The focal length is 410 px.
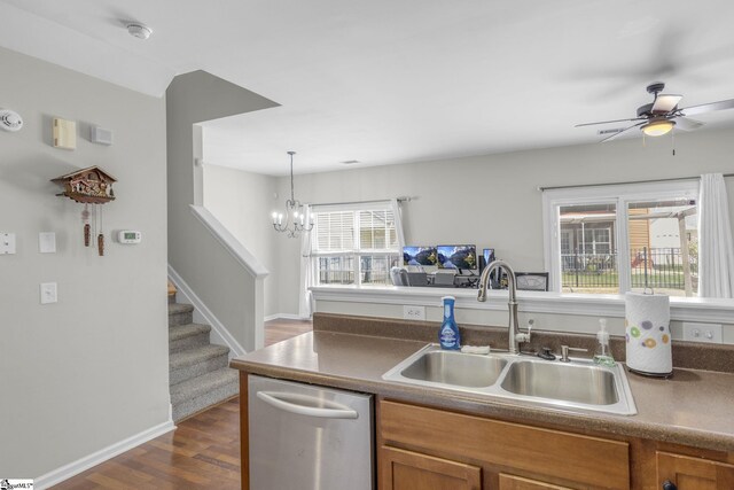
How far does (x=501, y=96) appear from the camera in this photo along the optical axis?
11.5ft

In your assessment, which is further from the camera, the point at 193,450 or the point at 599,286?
the point at 599,286

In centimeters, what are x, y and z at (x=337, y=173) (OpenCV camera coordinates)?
(-49, -120, 696)

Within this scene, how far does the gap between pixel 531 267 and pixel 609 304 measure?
414cm

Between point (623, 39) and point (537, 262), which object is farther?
point (537, 262)

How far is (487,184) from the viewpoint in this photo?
5.80 m

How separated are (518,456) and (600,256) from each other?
193 inches

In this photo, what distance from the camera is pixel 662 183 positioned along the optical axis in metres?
4.92

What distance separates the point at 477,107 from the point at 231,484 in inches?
136

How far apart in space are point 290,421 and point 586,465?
96 centimetres

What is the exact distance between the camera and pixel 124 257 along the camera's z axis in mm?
2723

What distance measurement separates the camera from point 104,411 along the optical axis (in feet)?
8.52

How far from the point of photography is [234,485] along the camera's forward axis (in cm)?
229

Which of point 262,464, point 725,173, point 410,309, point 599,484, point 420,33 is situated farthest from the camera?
point 725,173

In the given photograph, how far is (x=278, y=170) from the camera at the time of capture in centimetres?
686

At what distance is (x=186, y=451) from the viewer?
268 cm

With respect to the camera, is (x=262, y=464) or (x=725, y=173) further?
(x=725, y=173)

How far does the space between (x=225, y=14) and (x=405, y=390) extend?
210 centimetres

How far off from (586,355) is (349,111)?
302cm

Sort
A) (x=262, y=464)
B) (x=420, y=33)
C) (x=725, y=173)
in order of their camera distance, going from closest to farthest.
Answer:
(x=262, y=464)
(x=420, y=33)
(x=725, y=173)

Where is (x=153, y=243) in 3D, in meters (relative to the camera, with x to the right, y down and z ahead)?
(-1.51, -0.01, 2.91)

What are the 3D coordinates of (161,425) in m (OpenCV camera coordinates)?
(-1.47, 1.28, 2.95)

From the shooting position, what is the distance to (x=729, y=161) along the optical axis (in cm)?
461
